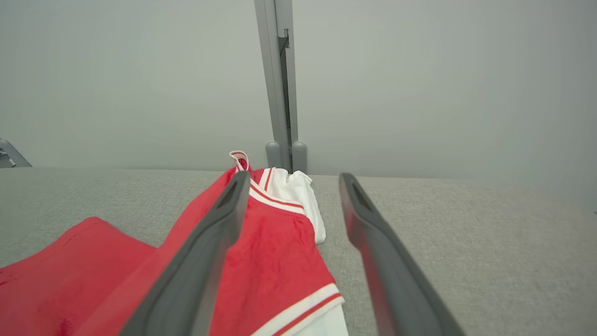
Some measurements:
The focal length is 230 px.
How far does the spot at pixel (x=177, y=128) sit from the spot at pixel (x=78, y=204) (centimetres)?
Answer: 34.5 cm
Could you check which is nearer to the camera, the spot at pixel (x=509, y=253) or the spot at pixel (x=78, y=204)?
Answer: The spot at pixel (x=509, y=253)
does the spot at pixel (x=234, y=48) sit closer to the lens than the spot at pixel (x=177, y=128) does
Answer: Yes
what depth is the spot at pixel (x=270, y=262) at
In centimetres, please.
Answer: 19.5 cm
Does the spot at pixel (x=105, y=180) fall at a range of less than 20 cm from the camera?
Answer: No
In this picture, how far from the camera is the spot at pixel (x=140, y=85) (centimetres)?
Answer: 53.6 cm
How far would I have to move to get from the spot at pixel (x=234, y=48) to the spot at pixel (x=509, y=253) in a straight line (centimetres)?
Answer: 52.8 cm
